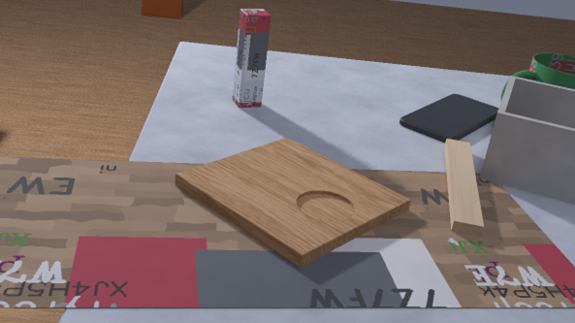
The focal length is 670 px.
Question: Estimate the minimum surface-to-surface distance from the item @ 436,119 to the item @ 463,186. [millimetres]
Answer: Roughly 11 millimeters.

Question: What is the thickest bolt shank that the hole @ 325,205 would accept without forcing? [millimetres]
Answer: Roughly 49 millimeters.

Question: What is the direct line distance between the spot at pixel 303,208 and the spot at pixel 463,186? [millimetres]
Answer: Roughly 162 millimeters.

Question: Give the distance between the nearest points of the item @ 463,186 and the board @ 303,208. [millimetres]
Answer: Roughly 36 millimeters.

